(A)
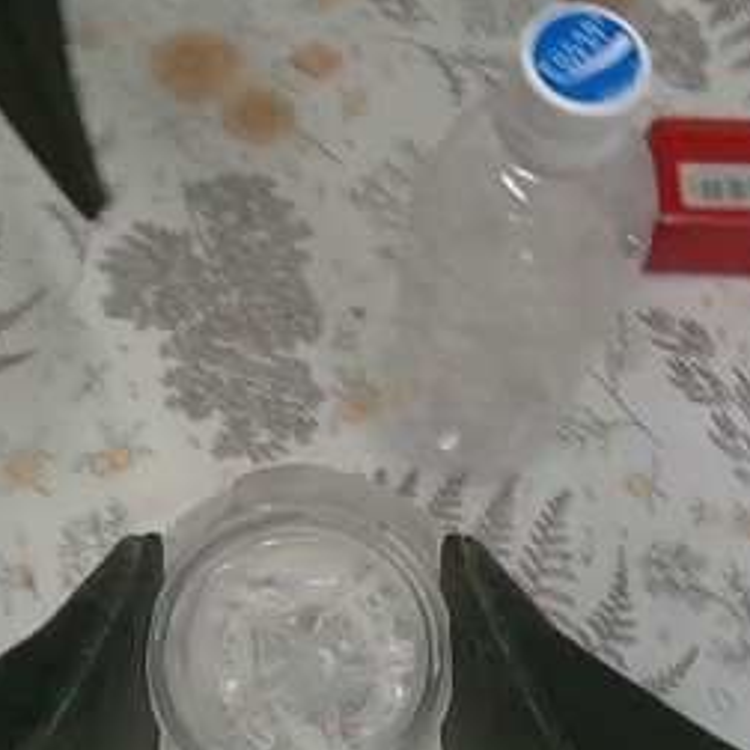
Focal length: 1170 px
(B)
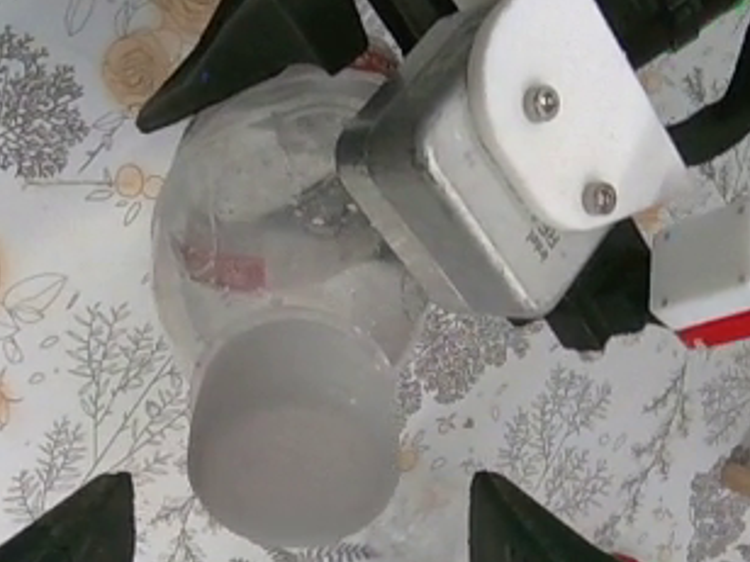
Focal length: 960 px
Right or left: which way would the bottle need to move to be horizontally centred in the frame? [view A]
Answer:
left
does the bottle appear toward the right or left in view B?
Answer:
left
